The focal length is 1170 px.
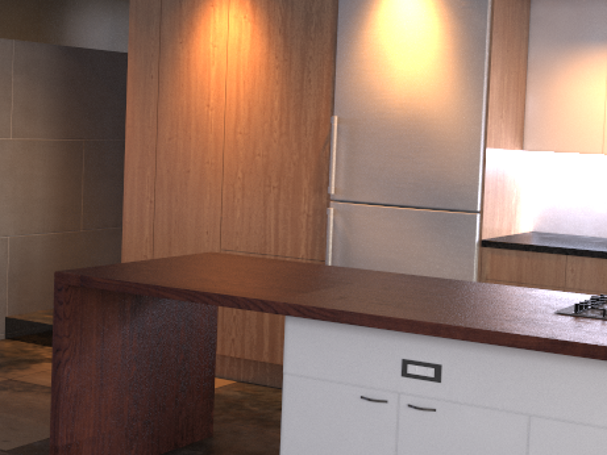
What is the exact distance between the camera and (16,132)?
8.41 m

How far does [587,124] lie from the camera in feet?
21.8

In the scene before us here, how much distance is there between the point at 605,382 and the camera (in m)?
3.95

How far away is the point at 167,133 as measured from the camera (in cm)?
754

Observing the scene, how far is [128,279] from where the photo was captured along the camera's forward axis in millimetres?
4937

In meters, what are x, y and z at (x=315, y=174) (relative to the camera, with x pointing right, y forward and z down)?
(0.07, 6.98, -0.32)

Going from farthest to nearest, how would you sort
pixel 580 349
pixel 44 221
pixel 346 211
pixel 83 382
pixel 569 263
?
pixel 44 221 → pixel 346 211 → pixel 569 263 → pixel 83 382 → pixel 580 349

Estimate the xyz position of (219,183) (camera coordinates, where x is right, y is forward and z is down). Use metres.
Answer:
(-0.53, 7.35, -0.28)

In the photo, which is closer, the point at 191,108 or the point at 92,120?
the point at 191,108

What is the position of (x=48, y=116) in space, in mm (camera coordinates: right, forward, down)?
(-1883, 8658, -823)

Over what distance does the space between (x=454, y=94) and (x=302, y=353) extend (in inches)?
92.7

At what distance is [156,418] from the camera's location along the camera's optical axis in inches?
224

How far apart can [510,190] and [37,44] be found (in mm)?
3764

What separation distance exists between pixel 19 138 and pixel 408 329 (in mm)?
4981

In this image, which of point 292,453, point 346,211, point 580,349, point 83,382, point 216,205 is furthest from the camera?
point 216,205

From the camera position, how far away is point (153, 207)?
7.63 metres

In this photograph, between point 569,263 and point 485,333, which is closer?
point 485,333

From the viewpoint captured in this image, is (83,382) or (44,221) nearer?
(83,382)

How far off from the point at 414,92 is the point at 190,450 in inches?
91.0

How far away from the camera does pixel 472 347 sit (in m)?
4.20

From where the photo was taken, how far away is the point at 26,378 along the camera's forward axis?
7281 mm

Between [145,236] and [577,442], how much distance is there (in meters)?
4.22

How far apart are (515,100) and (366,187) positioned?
3.27ft
